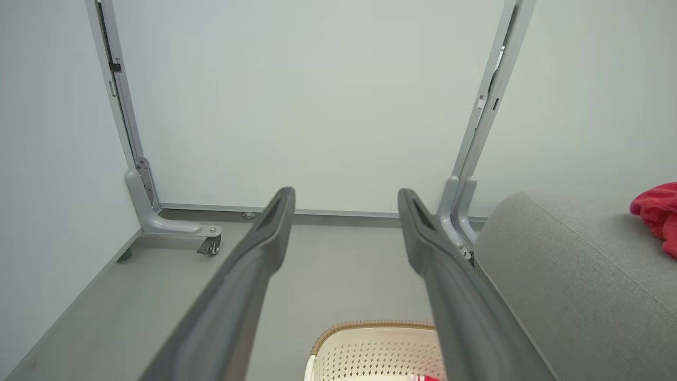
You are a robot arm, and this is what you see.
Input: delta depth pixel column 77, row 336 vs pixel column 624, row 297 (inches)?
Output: 6.1 inches.
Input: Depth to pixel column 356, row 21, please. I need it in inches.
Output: 24.7 inches.
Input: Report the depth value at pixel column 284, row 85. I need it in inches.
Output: 26.9 inches.
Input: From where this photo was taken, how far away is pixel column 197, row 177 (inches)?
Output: 30.8 inches.
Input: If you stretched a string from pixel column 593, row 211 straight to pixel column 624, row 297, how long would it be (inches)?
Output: 7.7 inches.
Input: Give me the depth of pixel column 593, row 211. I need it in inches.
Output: 19.5 inches.
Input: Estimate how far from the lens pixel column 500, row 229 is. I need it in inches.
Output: 24.2 inches.
